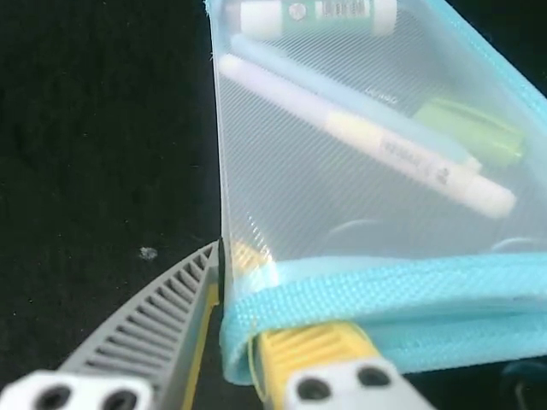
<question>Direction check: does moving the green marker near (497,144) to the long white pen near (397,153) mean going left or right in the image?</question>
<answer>left</answer>
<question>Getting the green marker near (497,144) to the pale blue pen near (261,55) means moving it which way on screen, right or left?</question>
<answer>left</answer>
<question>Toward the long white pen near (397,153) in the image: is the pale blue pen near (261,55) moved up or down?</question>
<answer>down</answer>
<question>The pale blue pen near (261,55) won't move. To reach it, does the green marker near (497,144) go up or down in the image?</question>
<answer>up</answer>
